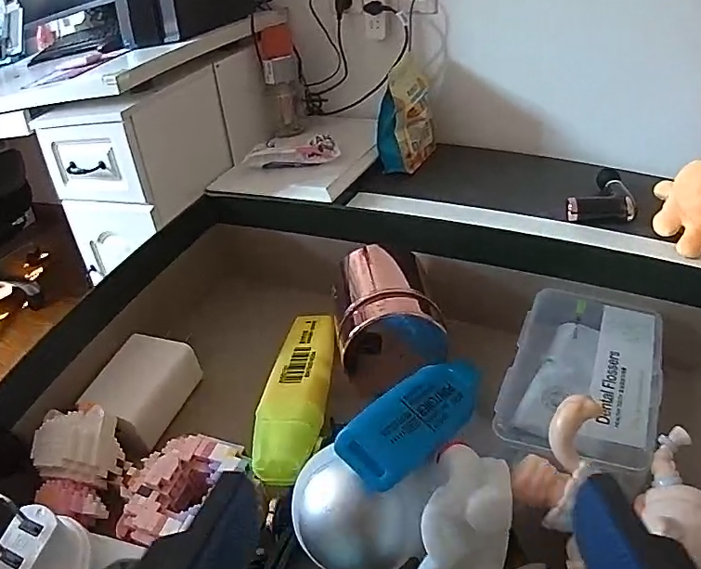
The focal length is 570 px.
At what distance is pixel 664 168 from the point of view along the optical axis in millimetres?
1080

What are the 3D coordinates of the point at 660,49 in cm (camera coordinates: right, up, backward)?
(59.9, 48.7, -95.5)

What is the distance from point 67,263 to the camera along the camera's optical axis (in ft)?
6.17

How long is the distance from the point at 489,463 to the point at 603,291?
0.385ft

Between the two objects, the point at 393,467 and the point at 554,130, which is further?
the point at 554,130

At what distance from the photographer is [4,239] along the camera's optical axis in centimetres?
156.6

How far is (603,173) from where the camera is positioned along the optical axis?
1.04 meters

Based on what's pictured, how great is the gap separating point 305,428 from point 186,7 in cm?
108.0

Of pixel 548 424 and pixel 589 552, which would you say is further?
pixel 548 424

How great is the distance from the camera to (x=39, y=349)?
0.22 metres

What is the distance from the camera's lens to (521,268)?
9.85 inches

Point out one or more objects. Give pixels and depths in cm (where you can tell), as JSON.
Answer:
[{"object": "white plug", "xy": [37, 552], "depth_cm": 13.8}, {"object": "dental floss box", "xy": [582, 381], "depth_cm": 19.9}, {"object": "low dark shelf", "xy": [610, 241]}, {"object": "yellow highlighter", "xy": [292, 408], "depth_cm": 21.2}, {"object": "blue tag", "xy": [408, 422], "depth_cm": 16.6}, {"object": "dark green tray", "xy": [480, 251], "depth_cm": 25.6}]

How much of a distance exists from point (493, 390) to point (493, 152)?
3.508ft

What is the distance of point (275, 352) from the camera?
0.27 m

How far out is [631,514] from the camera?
8.6cm

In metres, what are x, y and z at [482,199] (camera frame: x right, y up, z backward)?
(0.244, 0.162, -1.047)

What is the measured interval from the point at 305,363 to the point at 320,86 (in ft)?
3.90

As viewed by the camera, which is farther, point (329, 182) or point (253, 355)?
point (329, 182)
